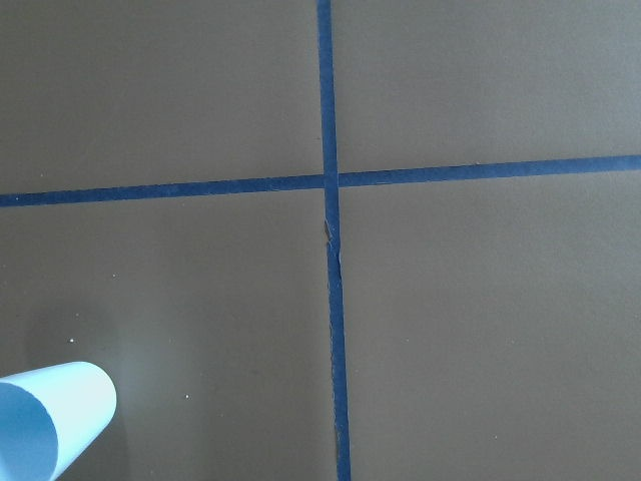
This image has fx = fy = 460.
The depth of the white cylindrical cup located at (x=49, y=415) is 0.349 metres.
